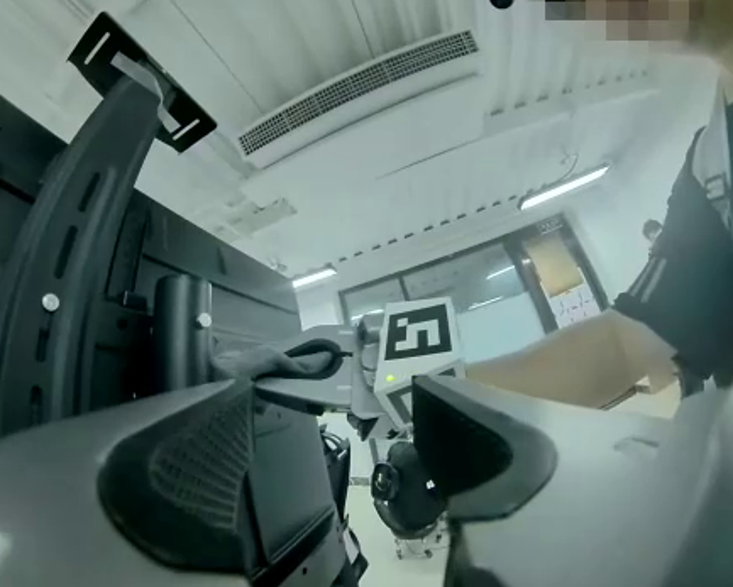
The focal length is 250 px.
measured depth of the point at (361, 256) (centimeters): 364.5
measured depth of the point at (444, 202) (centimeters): 285.1
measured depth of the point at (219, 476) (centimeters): 6.4
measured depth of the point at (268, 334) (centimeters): 48.9
